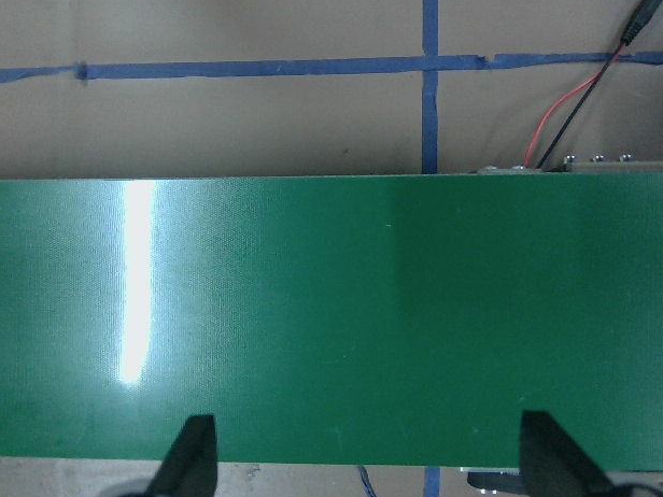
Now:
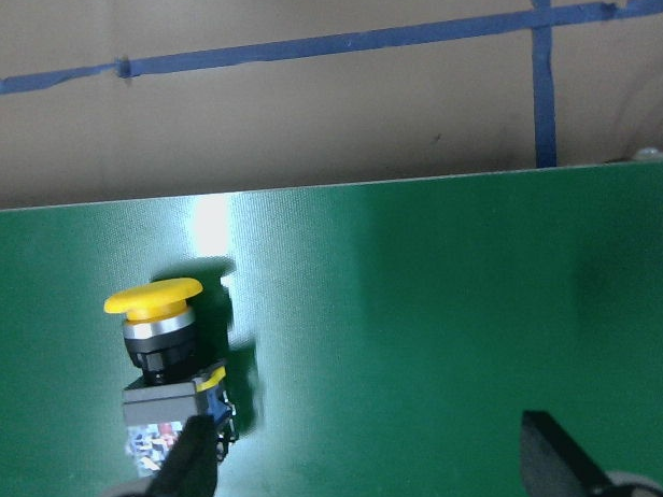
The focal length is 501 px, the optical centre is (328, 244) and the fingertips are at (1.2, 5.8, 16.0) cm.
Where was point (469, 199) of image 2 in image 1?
[376, 195]
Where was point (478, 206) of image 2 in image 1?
[383, 200]
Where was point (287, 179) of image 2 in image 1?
[222, 176]
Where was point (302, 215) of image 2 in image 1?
[235, 202]
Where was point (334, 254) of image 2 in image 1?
[266, 236]
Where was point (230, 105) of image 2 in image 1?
[174, 111]
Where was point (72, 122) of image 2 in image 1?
[30, 114]
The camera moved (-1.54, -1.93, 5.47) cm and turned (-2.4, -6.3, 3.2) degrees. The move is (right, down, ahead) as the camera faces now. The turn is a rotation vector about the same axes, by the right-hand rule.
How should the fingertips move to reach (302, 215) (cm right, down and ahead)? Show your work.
In image 1: (235, 202)
Lens distortion: small
Without the rotation = (235, 202) rotated by (2.4, 6.3, -3.2) degrees = (288, 185)
Disparity in y = 185 - 215 = -30 px
Pixels from centre = 185 - 244 = -59 px
Depth = (focal length * move down - pixels from centre * move ahead) / disparity = (501 * (-1.93) - (-59) * 5.47) / (-30) = (-966.93 - (-322.73)) / (-30) = -644.2 / (-30) = 21.5 cm
Right of the camera = (x - centre x) * depth / focal length = (302 - 328) * 21.5 / 501 = -1.1 cm
Down from the camera = (y - centre y) * depth / focal length = (215 - 244) * 21.5 / 501 = -1.2 cm
From the fingertips = (right, down, depth) - fingertips = (-1.1, -1.2, 21.5) - (1.2, 5.8, 16.0) = (-2.3, -7.0, 5.5) cm
Between the fingers? no
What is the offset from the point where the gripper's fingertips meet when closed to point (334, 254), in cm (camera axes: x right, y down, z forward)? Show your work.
In image 1: (266, 236)
Lens distortion: small
Without the rotation = (266, 236) rotated by (2.4, 6.3, -3.2) degrees = (320, 217)
Disparity in y = 217 - 254 = -37 px
Pixels from centre = 217 - 244 = -27 px
Depth = (focal length * move down - pixels from centre * move ahead) / disparity = (501 * (-1.93) - (-27) * 5.47) / (-37) = (-966.93 - (-147.69)) / (-37) = -819.24 / (-37) = 22.1 cm
Right of the camera = (x - centre x) * depth / focal length = (334 - 328) * 22.1 / 501 = 0.3 cm
Down from the camera = (y - centre y) * depth / focal length = (254 - 244) * 22.1 / 501 = 0.4 cm
From the fingertips = (right, down, depth) - fingertips = (0.3, 0.4, 22.1) - (1.2, 5.8, 16.0) = (-0.9, -5.4, 6.1) cm
Between the fingers? no
